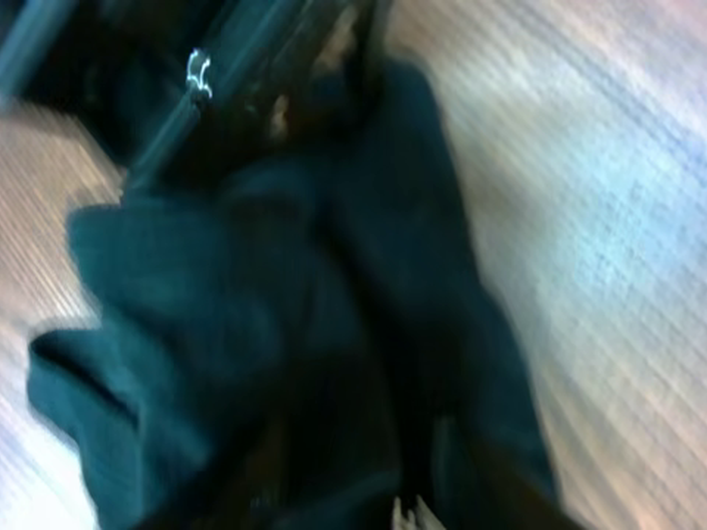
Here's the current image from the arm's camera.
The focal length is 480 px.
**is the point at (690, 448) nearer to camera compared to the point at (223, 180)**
no

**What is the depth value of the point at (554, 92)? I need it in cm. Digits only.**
15.1

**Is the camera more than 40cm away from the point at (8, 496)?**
no

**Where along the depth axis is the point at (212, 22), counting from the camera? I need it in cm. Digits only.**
7.3

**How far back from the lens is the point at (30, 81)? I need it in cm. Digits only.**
6.1

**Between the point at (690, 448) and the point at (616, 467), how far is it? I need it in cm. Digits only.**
2.4

